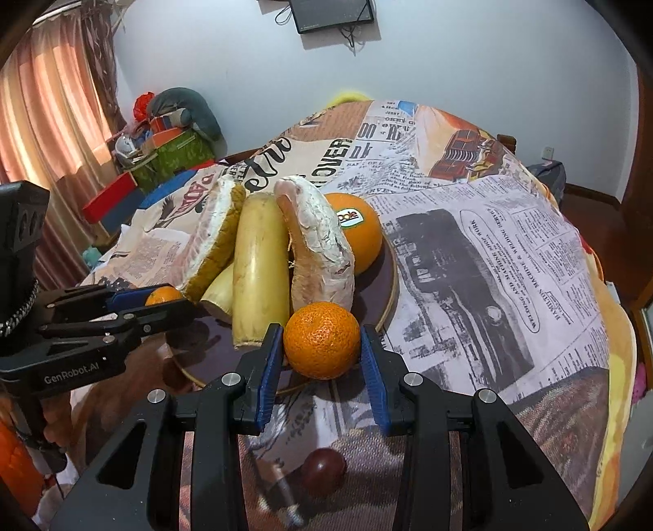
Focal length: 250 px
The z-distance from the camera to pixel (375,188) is 27.9cm.
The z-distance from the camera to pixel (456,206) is 22.4cm.
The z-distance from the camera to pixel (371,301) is 15.9cm.
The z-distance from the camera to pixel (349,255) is 12.9cm.
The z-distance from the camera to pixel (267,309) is 13.4cm.
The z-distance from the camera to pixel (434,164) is 31.5cm.
